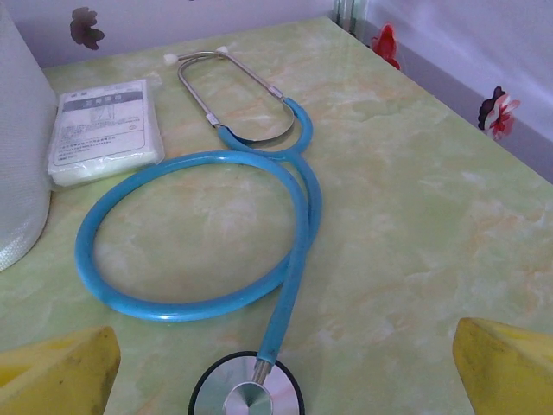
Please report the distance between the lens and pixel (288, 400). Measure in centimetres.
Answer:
Depth: 13.6 cm.
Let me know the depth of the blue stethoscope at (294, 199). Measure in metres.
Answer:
I'd say 0.200 m.
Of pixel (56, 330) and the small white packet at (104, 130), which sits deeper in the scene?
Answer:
The small white packet at (104, 130) is deeper.
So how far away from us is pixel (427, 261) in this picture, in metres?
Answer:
Looks like 0.184 m.
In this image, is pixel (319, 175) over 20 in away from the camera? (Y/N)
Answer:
N
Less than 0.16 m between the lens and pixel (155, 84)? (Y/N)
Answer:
N
